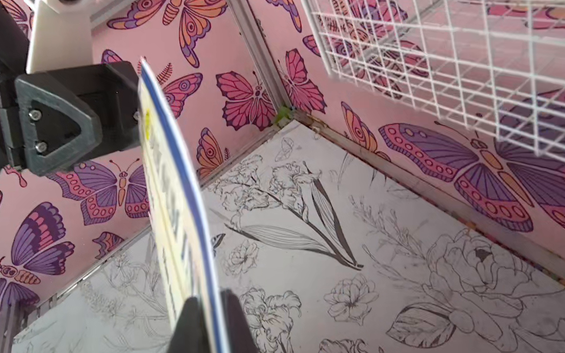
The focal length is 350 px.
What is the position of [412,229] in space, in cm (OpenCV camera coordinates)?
(16.6, 6.1, 54.0)

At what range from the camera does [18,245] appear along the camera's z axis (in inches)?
26.75

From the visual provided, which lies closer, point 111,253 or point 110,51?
point 110,51

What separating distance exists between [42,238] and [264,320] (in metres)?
0.513

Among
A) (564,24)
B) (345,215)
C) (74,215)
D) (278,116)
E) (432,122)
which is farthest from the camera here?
(278,116)

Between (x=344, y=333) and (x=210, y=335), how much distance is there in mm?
429

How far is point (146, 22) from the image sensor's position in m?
0.633

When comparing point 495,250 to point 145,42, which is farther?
point 145,42

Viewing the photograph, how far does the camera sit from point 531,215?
475 millimetres

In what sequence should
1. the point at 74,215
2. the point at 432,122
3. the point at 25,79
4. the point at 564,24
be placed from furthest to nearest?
the point at 74,215
the point at 432,122
the point at 564,24
the point at 25,79

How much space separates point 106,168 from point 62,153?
0.560m

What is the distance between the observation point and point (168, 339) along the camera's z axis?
21.77 inches

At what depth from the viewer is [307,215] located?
61.6 centimetres

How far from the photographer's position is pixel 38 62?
8.87 inches

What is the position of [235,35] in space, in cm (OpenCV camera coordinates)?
(-10.4, -29.0, 74.4)

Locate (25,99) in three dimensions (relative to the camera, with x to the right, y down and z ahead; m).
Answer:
(-0.167, -0.045, 0.199)

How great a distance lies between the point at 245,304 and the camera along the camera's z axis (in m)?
0.548

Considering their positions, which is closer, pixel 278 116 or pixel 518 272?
pixel 518 272

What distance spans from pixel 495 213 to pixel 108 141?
18.82 inches

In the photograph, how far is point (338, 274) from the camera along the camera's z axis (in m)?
0.534

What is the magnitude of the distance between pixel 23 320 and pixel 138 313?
33.0 cm

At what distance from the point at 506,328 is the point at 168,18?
653 millimetres

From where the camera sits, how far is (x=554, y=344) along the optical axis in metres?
0.420
